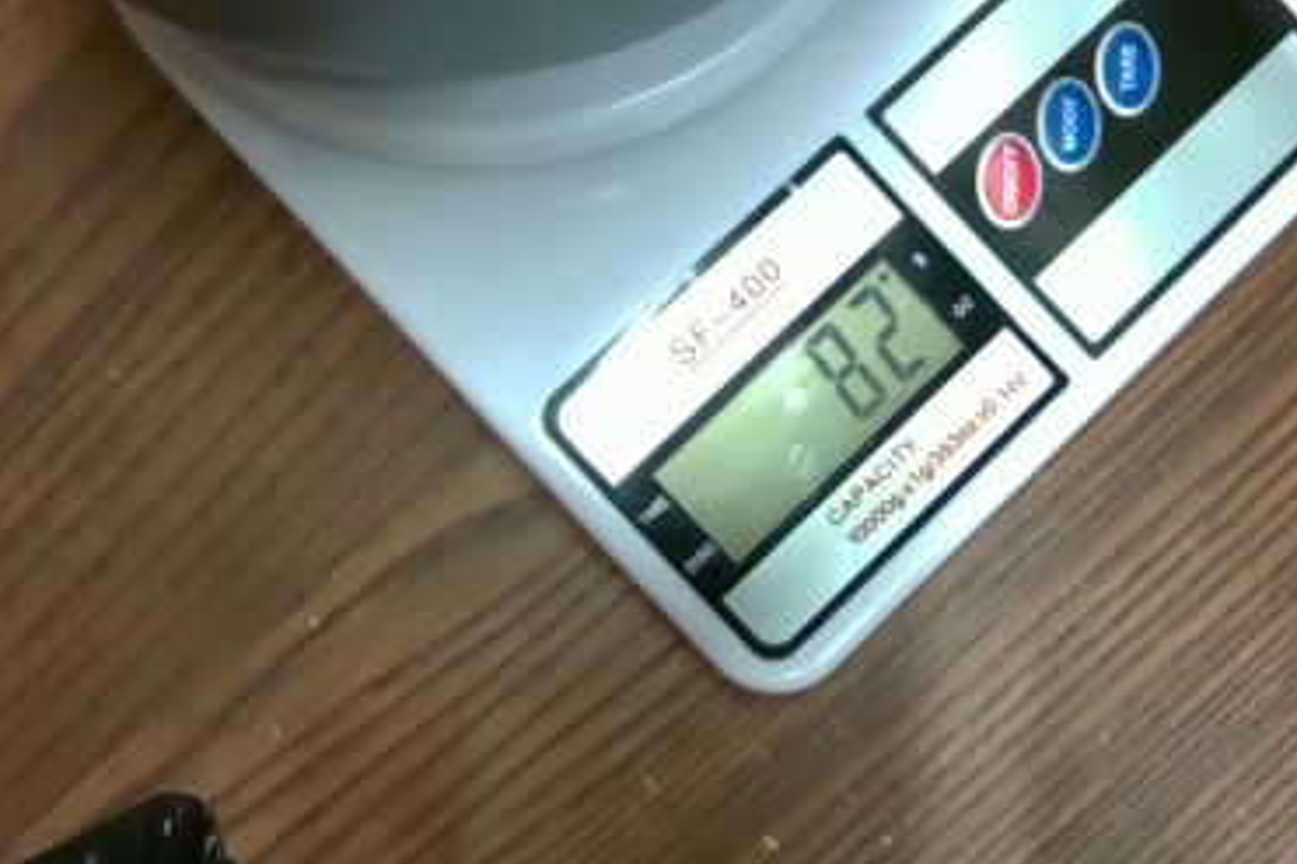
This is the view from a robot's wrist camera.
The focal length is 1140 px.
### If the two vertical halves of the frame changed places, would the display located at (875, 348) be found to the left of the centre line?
yes

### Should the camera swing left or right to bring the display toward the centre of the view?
right

